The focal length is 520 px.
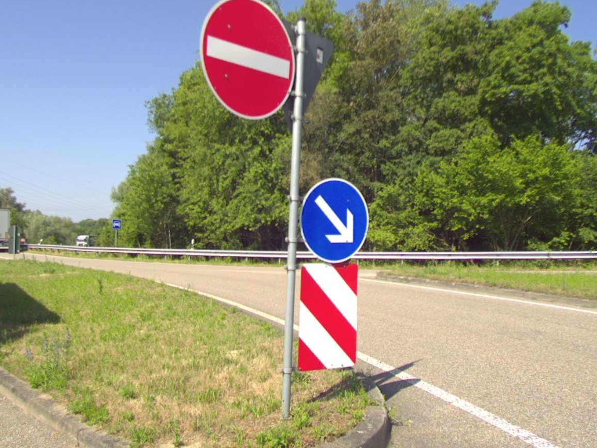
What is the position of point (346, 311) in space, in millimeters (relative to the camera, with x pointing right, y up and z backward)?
(865, -1533, -9406)

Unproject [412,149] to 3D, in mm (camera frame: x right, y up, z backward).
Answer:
(7804, 4919, -35862)

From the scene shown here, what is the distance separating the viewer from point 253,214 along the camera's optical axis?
31.5m

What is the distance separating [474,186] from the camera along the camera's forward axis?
29446mm

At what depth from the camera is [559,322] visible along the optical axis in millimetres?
8239

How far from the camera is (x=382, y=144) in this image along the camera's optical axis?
3484 centimetres

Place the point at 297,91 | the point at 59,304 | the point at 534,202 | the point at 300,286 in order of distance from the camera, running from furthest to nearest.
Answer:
1. the point at 534,202
2. the point at 300,286
3. the point at 59,304
4. the point at 297,91

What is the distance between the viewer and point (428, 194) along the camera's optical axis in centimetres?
3083

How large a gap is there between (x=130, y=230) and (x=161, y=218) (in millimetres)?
3247

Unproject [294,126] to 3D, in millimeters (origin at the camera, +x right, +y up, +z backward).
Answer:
(-266, 6202, -33676)

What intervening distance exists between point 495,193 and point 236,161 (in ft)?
61.0

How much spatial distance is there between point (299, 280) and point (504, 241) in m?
17.6

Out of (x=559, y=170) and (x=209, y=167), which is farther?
(x=209, y=167)

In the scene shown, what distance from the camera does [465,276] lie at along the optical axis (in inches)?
537

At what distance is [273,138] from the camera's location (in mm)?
33342

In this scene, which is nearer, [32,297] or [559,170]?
[32,297]

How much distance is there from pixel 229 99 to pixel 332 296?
889 centimetres

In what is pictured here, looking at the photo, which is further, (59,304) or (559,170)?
(559,170)

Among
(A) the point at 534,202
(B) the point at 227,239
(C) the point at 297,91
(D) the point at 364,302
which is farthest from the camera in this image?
(B) the point at 227,239

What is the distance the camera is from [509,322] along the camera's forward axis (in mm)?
8160

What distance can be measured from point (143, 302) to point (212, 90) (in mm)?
7506

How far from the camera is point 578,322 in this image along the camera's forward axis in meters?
8.31

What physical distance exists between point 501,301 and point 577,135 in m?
40.2
